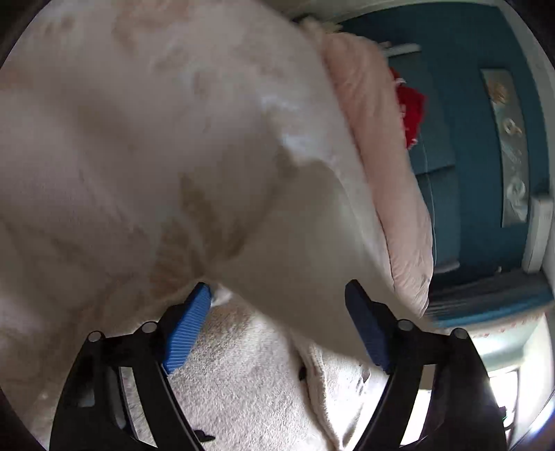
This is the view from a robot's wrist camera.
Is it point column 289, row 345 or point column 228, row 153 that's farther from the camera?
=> Point column 289, row 345.
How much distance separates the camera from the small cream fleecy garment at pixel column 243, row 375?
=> 5.2 in.
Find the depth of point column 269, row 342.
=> 6.4 in.
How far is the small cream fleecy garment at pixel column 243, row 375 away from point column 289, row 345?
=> 2.6 in.
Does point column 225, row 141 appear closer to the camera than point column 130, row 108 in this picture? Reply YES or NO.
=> NO.
